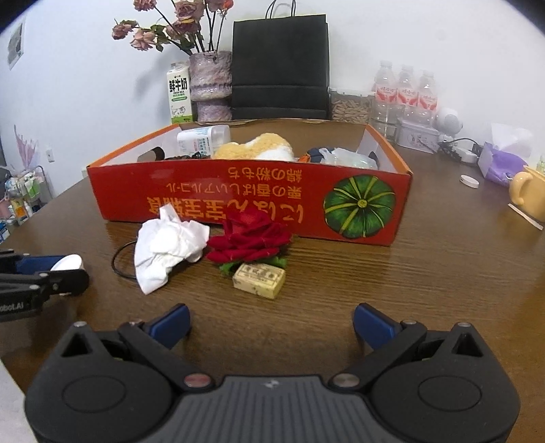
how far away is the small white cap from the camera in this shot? about 35.7 centimetres
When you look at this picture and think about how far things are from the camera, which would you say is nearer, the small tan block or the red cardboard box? the small tan block
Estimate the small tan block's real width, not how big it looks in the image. about 2.3 centimetres
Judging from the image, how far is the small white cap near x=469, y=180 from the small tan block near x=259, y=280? about 44.3 centimetres
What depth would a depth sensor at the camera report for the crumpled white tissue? about 18.4 centimetres
